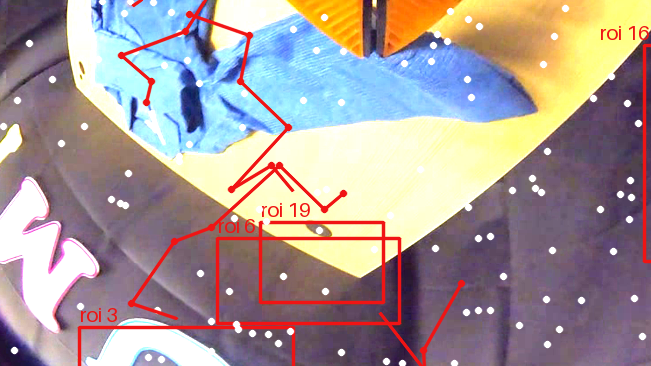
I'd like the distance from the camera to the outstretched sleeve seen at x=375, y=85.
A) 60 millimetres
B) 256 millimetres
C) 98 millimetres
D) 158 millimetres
B)
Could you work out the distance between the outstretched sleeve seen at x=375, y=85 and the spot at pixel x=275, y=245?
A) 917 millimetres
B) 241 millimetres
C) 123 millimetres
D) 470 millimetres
D)
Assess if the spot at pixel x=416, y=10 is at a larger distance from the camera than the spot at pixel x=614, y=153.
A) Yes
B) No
B)
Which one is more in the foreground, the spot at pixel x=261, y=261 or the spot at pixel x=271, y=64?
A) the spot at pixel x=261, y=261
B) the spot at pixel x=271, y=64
B)
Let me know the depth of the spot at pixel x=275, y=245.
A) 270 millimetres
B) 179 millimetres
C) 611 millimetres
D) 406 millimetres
C)
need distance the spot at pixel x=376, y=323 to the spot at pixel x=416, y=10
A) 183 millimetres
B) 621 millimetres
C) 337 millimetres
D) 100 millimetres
B)
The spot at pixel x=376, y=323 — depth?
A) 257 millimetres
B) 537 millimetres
B)
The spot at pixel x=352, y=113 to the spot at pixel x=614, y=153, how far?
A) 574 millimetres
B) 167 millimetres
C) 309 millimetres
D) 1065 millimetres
A)
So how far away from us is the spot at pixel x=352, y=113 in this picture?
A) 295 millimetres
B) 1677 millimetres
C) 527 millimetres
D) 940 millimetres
A)
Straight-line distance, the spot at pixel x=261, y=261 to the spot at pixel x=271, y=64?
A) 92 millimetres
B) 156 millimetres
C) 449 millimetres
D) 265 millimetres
C)
